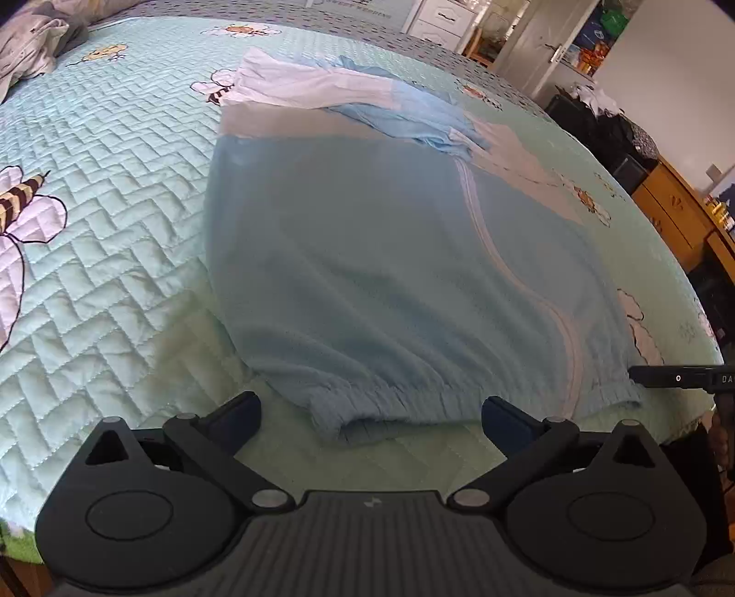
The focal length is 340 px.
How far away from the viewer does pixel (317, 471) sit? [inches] 5.3 inches
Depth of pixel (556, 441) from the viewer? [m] 0.078 meters
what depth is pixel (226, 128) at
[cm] 23.4 centimeters
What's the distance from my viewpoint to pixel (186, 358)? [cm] 13.8 centimeters
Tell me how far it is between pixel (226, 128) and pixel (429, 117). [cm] 24.9 centimeters
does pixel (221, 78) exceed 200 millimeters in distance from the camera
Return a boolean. true
